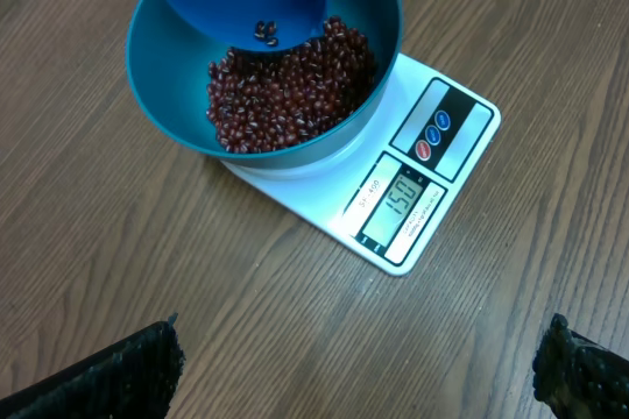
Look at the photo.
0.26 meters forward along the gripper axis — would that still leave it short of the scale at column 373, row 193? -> No
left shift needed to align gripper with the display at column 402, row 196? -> No
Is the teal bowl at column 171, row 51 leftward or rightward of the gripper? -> Left, as far as I can tell.
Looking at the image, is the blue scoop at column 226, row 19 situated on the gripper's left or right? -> From what I can see, left.
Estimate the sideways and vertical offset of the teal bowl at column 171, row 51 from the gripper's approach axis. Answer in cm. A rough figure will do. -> Move the gripper 13 centimeters left and 6 centimeters up.
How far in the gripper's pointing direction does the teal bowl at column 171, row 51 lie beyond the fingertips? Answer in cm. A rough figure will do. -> Still 21 centimeters.
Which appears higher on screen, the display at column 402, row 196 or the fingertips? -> The display at column 402, row 196 is higher in the camera image.
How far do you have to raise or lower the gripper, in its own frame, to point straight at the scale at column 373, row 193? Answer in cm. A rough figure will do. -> The up/down move of the end effector in its own frame that lines it up with the scale at column 373, row 193 is 4 centimeters down.
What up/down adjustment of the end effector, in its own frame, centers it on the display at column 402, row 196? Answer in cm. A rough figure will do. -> In the gripper frame, the vertical correction needed to align with the display at column 402, row 196 is 4 centimeters down.
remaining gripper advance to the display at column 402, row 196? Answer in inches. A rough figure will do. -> 7 inches forward.
